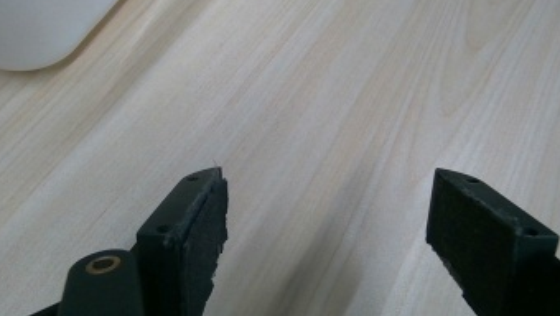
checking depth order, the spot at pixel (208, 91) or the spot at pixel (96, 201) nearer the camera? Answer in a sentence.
It's the spot at pixel (96, 201).
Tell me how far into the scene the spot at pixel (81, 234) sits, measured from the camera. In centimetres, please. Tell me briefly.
Depth: 13.0 cm.
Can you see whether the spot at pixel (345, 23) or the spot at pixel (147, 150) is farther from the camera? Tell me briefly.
The spot at pixel (345, 23), by depth.
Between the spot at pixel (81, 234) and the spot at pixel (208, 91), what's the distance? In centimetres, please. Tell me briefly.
Best guess: 7.4 cm.
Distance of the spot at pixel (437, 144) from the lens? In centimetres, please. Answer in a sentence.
Its depth is about 15.6 cm.
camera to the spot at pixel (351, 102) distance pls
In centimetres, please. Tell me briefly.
Roughly 15.9 cm from the viewpoint.
